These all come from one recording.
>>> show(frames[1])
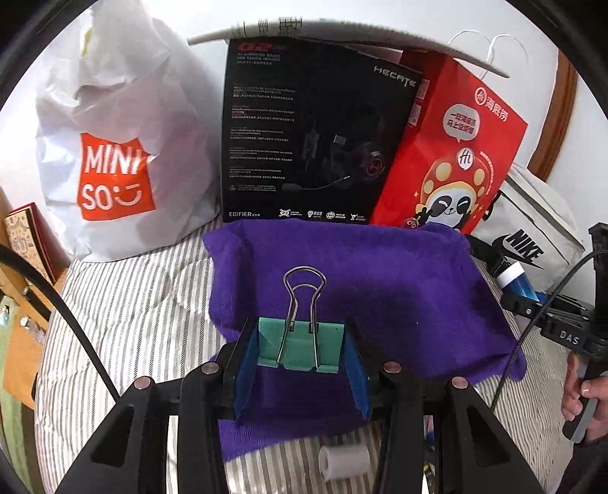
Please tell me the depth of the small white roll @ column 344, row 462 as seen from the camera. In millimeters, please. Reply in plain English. Somewhere near 130 millimeters.
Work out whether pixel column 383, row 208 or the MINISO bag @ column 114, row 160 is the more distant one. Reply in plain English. Pixel column 383, row 208, it's more distant.
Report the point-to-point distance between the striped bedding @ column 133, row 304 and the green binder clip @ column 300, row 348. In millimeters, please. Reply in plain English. 194 millimeters
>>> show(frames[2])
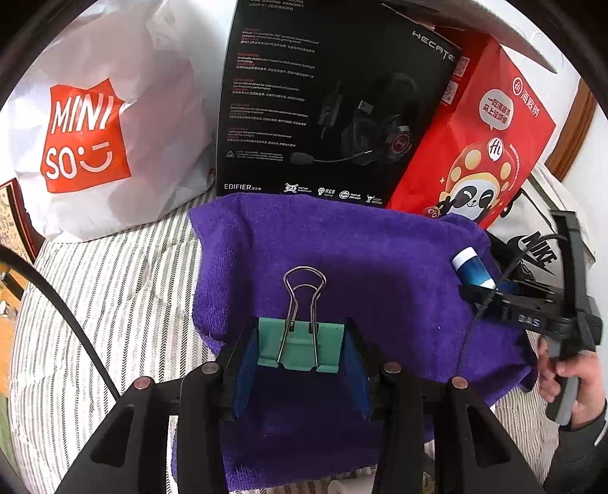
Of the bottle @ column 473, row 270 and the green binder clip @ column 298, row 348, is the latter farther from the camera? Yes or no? no
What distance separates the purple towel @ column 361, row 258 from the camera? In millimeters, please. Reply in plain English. It's about 220 millimeters away.
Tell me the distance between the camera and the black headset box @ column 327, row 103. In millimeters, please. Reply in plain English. About 168 millimeters from the camera.
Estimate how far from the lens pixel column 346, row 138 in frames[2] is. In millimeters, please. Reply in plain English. I'd say 199 millimeters.
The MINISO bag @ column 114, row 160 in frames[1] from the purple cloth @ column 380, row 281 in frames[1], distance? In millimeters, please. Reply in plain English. Close to 294 millimeters.
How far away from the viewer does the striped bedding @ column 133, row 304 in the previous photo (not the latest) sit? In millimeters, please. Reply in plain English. Looks like 195 millimeters.
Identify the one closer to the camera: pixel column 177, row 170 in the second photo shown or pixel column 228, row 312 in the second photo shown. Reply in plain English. Pixel column 228, row 312 in the second photo shown, I think.
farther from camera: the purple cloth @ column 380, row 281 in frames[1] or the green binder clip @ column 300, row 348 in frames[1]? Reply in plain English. That would be the purple cloth.
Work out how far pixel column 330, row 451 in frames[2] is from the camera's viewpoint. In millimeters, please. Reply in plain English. Looks like 115 millimeters.
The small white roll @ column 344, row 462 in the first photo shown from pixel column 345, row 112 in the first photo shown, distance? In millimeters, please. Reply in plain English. Around 323 millimeters.
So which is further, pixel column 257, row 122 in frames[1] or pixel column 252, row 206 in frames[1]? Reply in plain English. Pixel column 252, row 206 in frames[1] is further away.
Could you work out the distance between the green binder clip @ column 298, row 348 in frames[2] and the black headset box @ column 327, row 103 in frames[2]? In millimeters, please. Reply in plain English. Roughly 193 millimeters in a straight line.
